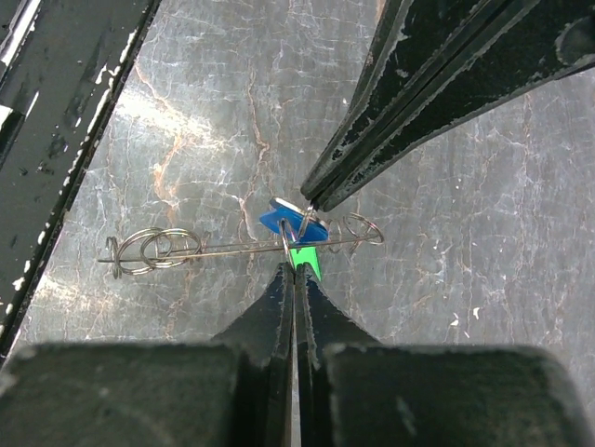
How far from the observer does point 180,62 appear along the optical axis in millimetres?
301

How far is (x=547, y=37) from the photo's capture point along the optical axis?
0.073m

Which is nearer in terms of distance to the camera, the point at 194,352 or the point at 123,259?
the point at 194,352

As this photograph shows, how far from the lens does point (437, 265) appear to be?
14.27 inches

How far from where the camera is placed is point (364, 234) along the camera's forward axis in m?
0.341

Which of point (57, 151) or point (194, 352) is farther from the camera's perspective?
point (57, 151)

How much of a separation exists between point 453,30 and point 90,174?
26.7cm

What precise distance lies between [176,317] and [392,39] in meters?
0.260

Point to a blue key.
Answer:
(284, 221)

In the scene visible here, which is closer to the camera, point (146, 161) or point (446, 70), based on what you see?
point (446, 70)

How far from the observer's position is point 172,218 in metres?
0.296

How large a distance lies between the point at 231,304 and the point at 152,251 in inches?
2.76

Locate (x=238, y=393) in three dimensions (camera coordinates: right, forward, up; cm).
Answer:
(-0.6, 3.7, -1.6)

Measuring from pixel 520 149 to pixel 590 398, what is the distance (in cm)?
27.0

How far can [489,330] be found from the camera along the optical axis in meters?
0.378

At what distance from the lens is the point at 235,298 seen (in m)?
0.308

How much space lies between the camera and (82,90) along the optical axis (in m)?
0.280

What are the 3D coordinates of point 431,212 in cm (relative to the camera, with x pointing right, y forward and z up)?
(12.1, 36.2, 1.0)

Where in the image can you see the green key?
(307, 260)
